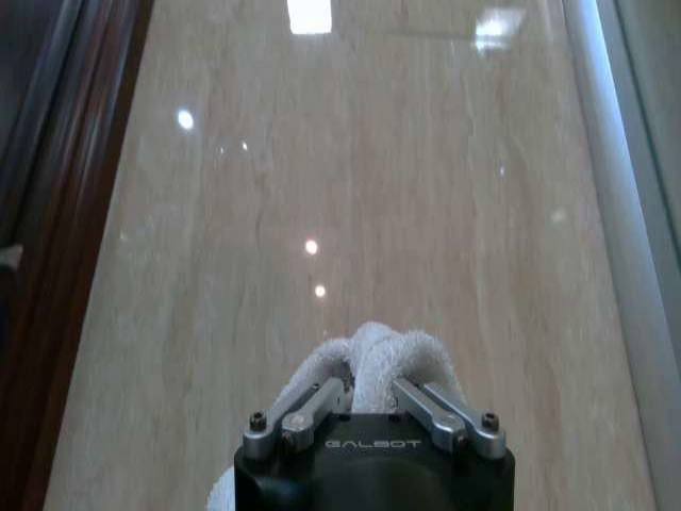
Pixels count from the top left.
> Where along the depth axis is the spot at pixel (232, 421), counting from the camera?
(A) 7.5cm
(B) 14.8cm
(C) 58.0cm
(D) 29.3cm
(D)
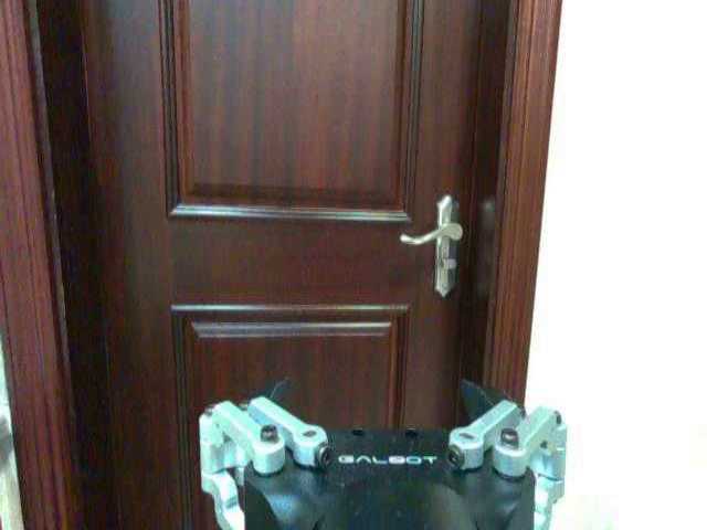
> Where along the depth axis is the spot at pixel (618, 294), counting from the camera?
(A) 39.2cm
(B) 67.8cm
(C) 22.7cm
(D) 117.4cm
(B)
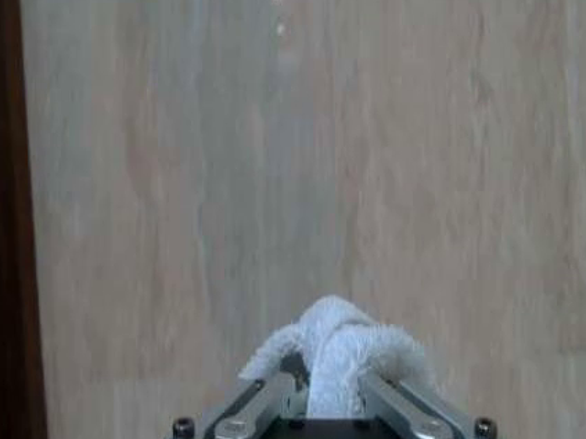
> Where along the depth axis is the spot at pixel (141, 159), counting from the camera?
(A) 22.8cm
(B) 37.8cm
(B)
